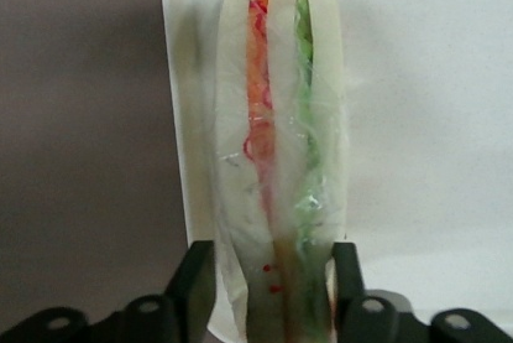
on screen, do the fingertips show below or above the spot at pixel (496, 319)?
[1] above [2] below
1
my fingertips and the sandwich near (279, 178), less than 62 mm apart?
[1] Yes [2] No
1
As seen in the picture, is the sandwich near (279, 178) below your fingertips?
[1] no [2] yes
1
